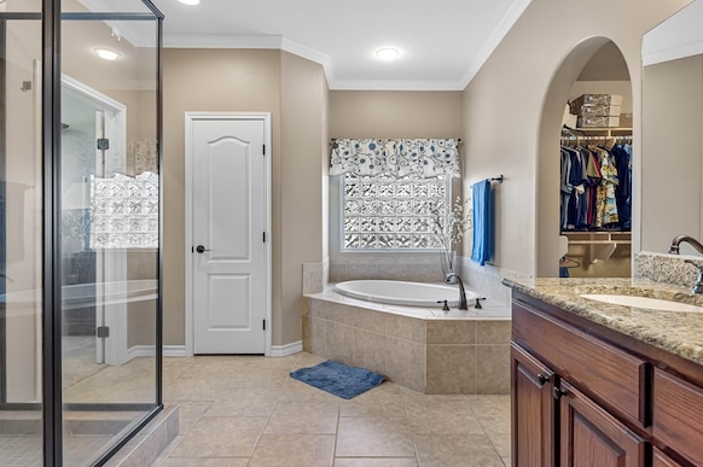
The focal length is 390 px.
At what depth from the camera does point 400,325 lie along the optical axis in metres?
2.79

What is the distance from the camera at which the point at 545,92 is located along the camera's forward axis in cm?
233

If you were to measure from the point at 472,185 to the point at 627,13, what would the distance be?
2.20m

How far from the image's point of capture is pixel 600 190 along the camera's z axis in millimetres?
2841

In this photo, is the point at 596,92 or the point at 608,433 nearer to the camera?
the point at 608,433

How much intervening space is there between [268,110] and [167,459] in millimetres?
2611

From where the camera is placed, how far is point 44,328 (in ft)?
4.79

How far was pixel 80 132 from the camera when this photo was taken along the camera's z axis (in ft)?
6.63

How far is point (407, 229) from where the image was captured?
4364 mm

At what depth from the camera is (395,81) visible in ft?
13.9

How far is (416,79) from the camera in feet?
13.7

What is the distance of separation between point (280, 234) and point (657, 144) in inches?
105

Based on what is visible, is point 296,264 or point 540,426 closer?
point 540,426

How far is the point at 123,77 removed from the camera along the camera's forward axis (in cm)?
241

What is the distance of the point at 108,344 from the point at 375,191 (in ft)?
9.61

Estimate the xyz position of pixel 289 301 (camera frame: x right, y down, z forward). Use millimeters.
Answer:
(-547, 596, 3434)

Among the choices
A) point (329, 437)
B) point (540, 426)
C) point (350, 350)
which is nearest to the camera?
point (540, 426)

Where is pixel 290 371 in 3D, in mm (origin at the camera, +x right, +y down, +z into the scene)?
(-479, 1085, 3076)

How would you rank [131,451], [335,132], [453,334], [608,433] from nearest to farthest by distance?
[608,433], [131,451], [453,334], [335,132]

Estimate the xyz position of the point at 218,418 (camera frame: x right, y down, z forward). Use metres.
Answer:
(-0.81, 1.12, 2.38)

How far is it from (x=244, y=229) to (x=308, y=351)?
3.98 ft

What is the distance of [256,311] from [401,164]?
7.16ft
